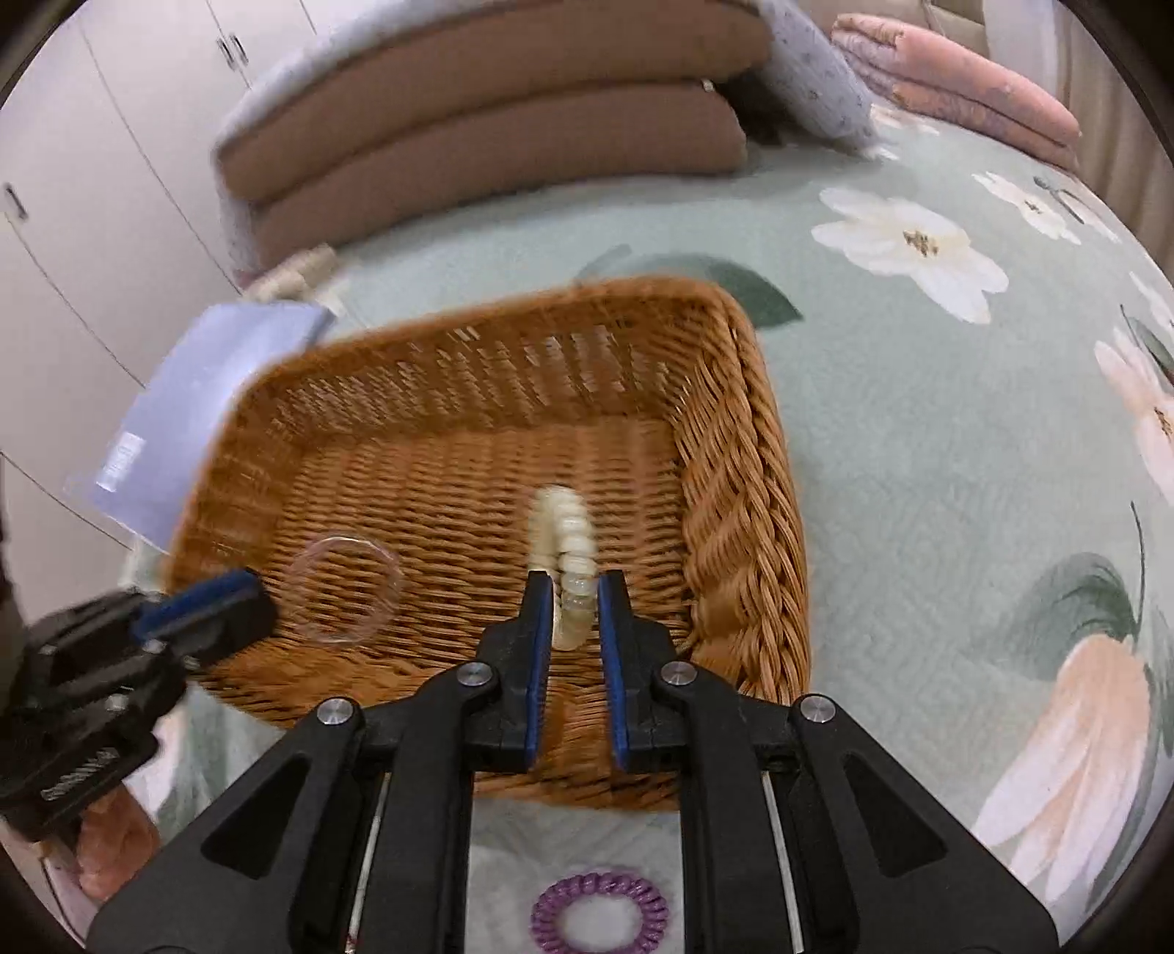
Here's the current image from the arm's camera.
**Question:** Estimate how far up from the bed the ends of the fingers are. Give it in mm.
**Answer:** 58 mm

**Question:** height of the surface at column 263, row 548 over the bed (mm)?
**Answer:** 16 mm

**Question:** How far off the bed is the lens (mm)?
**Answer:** 184 mm

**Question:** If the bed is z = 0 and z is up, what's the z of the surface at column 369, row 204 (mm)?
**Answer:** 50 mm

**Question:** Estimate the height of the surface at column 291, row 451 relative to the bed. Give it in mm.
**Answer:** 19 mm

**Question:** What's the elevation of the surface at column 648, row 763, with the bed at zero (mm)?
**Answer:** 100 mm

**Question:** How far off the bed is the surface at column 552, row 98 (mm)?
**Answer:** 101 mm

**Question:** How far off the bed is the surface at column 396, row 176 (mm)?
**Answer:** 69 mm

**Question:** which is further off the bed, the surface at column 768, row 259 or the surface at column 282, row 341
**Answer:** the surface at column 282, row 341

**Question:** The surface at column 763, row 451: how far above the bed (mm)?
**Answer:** 65 mm

